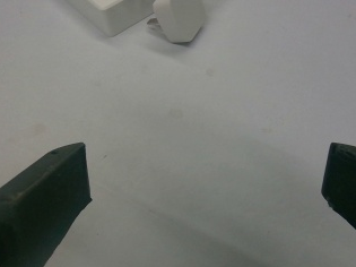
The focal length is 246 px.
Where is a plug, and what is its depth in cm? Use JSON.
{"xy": [180, 18], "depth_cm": 17.4}
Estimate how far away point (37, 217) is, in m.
0.064
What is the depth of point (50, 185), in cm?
6.8
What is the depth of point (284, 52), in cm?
18.9
